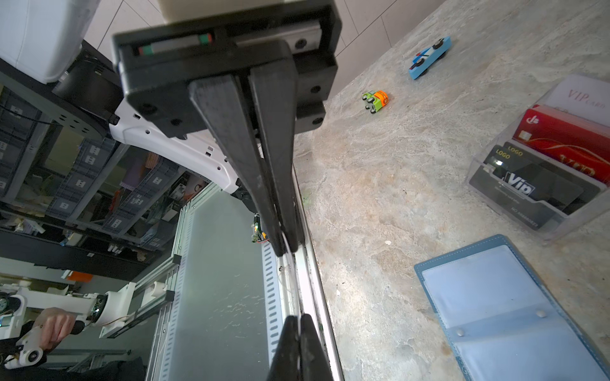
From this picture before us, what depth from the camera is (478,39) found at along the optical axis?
1.254 feet

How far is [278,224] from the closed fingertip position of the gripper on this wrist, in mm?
43

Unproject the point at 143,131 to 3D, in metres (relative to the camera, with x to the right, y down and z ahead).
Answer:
(-0.213, -0.098, 0.303)

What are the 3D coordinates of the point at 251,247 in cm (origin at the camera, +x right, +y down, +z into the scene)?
(-10.6, 9.7, 53.0)

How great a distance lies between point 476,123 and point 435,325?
283mm

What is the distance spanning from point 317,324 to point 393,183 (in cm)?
25.6

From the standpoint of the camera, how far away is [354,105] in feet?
1.692

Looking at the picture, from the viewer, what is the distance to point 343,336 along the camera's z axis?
32.1cm

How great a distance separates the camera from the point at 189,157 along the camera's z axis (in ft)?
1.105

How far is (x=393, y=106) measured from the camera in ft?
1.448

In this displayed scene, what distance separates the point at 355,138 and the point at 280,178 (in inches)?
16.49

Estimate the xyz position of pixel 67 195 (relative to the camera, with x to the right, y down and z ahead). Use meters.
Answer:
(-2.159, -0.097, 2.044)

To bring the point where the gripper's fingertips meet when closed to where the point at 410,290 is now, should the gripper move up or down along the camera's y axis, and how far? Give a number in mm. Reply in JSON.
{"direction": "down", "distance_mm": 58}

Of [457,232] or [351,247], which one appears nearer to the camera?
[457,232]

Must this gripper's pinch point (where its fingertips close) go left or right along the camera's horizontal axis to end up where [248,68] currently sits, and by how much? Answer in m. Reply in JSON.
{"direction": "left", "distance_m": 0.017}

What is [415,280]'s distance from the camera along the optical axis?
293mm

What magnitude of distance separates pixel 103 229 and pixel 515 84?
336.4 cm

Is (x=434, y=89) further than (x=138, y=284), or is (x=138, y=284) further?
(x=138, y=284)

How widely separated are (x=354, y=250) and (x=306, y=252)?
99mm

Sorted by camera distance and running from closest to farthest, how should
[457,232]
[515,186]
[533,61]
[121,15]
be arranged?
[515,186], [457,232], [533,61], [121,15]

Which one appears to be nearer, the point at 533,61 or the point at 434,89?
the point at 533,61

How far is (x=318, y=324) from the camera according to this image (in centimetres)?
35.1

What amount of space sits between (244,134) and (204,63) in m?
0.028

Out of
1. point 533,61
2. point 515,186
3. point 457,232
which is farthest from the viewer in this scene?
point 533,61

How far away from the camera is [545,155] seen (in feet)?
0.777

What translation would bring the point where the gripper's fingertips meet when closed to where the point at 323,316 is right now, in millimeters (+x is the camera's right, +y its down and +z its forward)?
(49, 119, 256)

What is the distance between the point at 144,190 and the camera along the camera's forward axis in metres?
2.194
